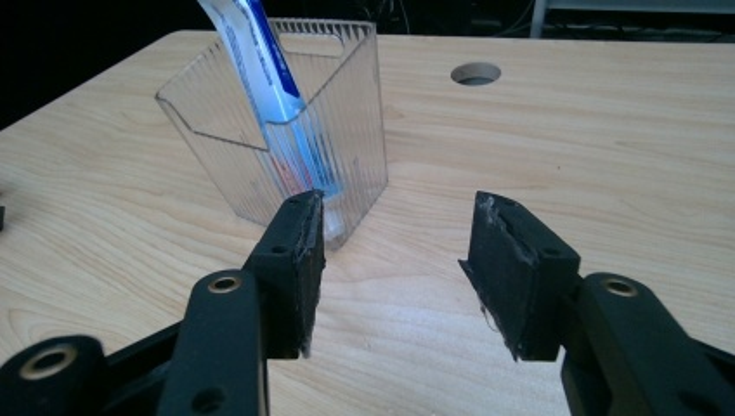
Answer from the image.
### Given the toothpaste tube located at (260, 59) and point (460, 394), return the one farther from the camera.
The toothpaste tube located at (260, 59).

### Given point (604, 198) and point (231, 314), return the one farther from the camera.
Point (604, 198).

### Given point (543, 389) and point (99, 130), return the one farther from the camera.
Point (99, 130).

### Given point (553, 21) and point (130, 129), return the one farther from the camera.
Point (553, 21).

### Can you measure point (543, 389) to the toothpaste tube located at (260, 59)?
Roughly 0.230 m.

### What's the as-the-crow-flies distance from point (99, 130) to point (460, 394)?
Roughly 0.473 m.

